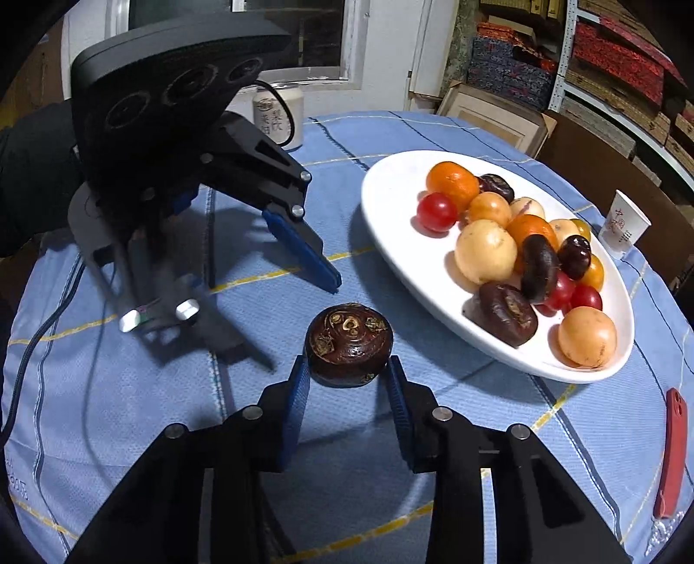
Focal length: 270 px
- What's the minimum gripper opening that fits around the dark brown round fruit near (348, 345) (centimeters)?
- 4.1 cm
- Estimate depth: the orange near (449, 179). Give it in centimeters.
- 19.0 cm
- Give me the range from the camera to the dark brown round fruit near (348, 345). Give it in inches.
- 4.6 in
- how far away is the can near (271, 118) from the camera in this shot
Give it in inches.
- 10.2 in
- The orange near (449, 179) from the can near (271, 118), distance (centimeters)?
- 22.1 cm
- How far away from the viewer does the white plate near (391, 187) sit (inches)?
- 8.1 in
